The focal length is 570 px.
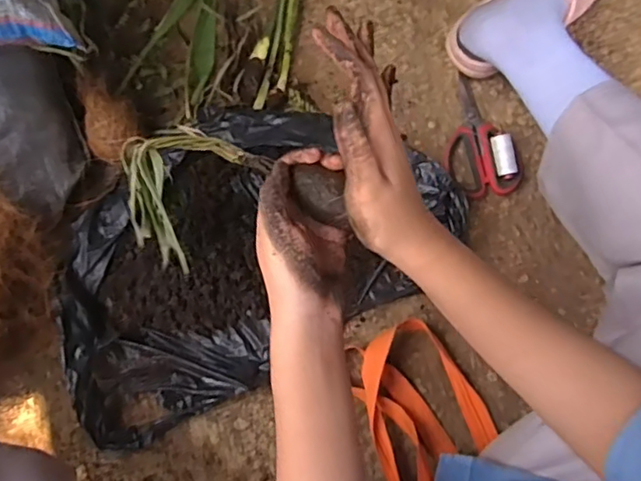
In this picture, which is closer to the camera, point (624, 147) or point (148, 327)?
point (624, 147)

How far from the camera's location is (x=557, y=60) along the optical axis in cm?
64.2

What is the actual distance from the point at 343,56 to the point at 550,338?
232mm

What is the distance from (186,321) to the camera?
0.684m

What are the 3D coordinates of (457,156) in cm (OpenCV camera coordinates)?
(17.6, -10.9, 74.2)

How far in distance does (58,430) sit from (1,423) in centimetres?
6.6

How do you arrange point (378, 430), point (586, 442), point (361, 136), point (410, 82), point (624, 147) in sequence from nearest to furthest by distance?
point (361, 136) → point (586, 442) → point (624, 147) → point (378, 430) → point (410, 82)

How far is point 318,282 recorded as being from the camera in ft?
1.228

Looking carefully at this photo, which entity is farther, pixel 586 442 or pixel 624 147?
pixel 624 147

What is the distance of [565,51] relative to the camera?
0.645m

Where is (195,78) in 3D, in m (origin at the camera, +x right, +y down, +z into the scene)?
(-0.164, -0.213, 0.756)

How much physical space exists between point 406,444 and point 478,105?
441 millimetres

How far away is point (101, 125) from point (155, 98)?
0.098m

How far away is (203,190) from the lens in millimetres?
724

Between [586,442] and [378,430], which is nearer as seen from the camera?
[586,442]

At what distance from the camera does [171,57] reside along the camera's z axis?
2.513 feet

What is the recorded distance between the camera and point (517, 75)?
0.670 m

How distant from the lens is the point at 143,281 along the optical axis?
2.271ft

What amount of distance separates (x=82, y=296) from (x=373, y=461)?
38.5 centimetres

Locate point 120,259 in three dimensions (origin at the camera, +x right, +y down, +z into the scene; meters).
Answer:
(-0.242, 0.023, 0.693)

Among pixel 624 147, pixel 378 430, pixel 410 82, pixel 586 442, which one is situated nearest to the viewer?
pixel 586 442

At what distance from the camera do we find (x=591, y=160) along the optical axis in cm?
59.7

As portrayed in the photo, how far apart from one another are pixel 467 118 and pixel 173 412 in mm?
519
